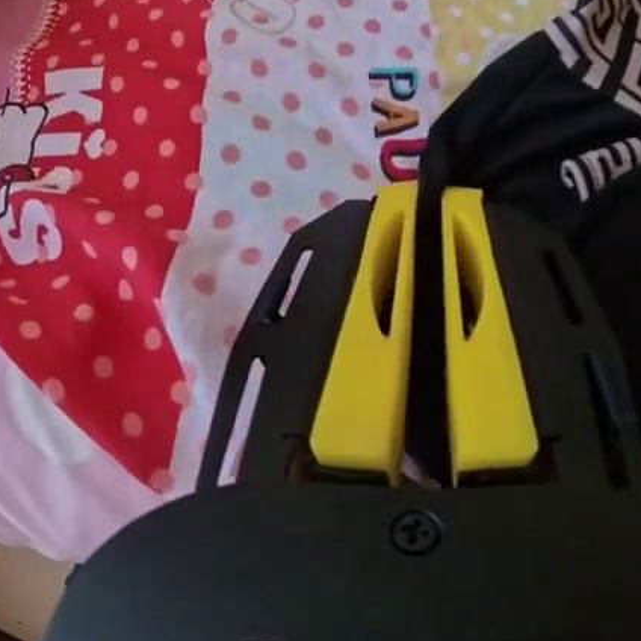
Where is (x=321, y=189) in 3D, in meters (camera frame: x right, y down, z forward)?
(-0.001, -0.056, 0.181)

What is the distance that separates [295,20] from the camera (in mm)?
192

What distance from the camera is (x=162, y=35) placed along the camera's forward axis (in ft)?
0.646

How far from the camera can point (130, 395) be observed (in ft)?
0.547

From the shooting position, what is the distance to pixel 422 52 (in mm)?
183

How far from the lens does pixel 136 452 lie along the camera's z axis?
0.162m

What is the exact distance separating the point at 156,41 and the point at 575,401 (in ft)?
0.820

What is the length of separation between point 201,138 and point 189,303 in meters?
0.078

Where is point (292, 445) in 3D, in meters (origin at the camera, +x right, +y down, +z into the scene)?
(-0.005, 0.021, 0.073)

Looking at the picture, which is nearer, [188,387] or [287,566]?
[287,566]

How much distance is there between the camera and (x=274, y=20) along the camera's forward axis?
0.632 feet

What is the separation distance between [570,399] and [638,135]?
18.6cm

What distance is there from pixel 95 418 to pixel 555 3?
0.325 meters

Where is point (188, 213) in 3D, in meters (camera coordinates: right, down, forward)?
(-0.059, -0.043, 0.184)

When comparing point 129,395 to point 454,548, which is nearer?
point 454,548

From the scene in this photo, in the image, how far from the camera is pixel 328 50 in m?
0.188

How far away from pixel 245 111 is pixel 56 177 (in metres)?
0.105

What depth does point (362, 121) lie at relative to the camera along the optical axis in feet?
0.596

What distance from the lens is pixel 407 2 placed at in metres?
0.188

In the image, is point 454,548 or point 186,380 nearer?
point 454,548

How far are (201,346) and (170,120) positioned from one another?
11.0 centimetres
